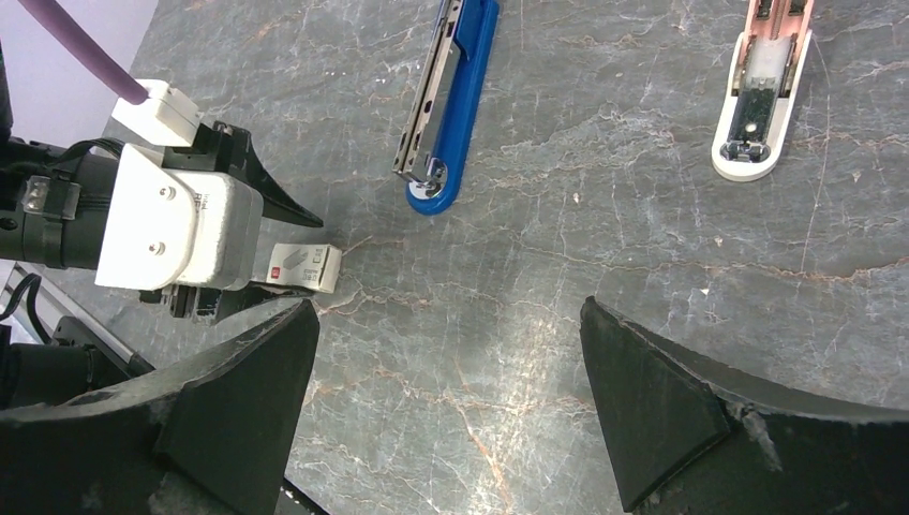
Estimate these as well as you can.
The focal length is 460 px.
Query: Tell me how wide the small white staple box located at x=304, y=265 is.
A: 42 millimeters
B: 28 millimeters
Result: B
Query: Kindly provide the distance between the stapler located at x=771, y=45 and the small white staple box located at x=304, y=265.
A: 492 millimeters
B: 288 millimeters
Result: B
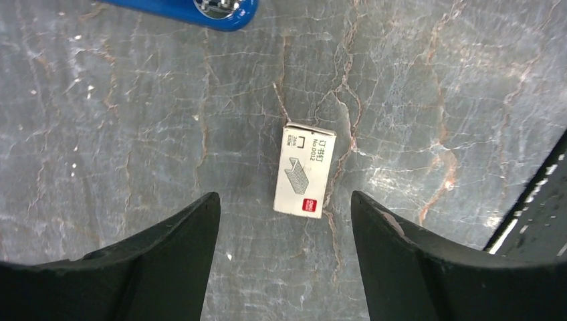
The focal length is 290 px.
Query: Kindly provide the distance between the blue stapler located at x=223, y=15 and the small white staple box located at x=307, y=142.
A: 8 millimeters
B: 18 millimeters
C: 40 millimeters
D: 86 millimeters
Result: D
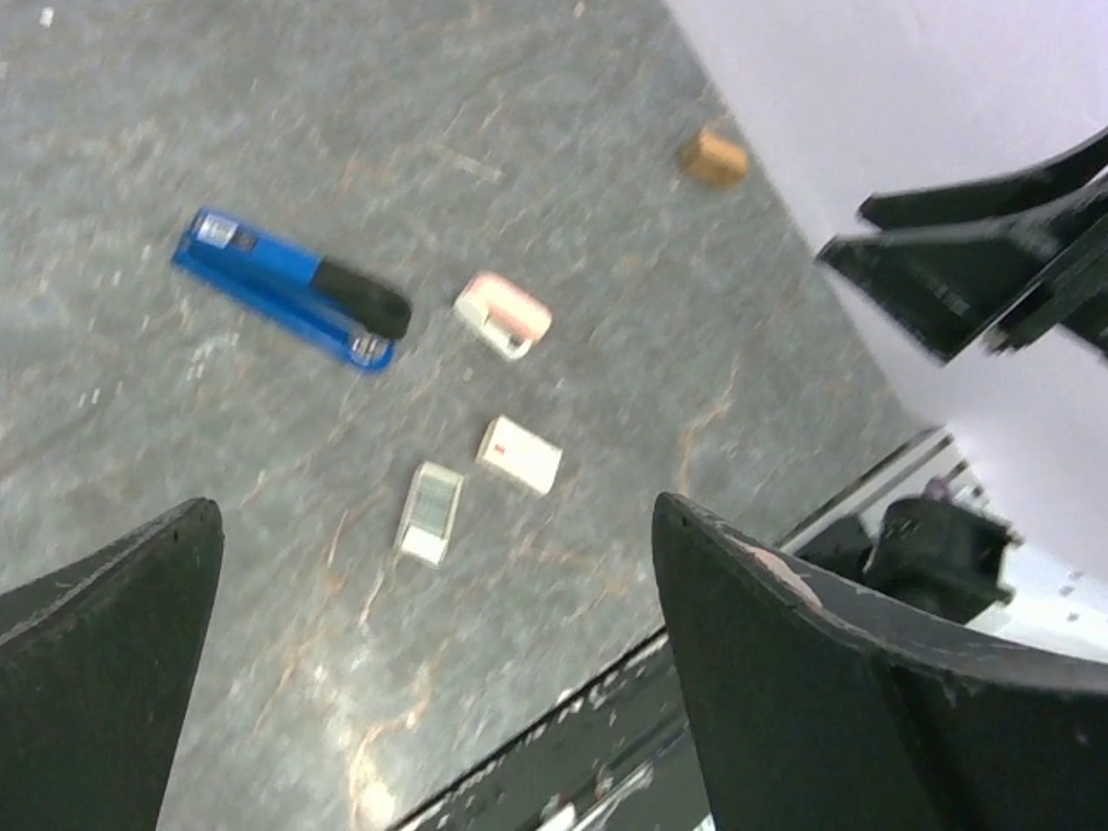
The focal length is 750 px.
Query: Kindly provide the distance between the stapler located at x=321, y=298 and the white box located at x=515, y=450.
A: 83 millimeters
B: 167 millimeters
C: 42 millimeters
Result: B
